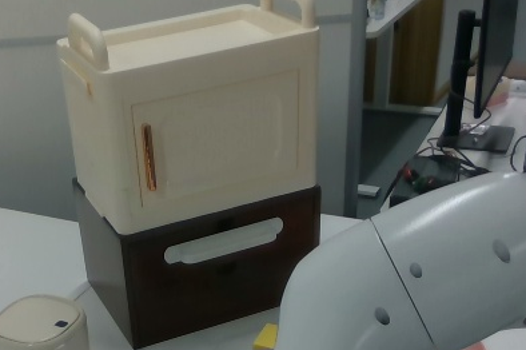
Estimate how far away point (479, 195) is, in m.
0.521
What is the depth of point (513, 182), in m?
0.521
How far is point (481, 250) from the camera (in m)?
0.507
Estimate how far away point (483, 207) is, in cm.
51.5
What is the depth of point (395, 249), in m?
0.524
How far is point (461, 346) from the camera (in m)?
0.543
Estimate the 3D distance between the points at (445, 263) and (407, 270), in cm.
2.3
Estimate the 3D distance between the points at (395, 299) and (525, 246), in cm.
8.4
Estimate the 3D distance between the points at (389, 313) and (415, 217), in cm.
6.6
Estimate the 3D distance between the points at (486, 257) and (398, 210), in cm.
6.7
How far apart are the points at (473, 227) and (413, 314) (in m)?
0.065
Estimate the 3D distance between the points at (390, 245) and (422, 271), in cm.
2.7
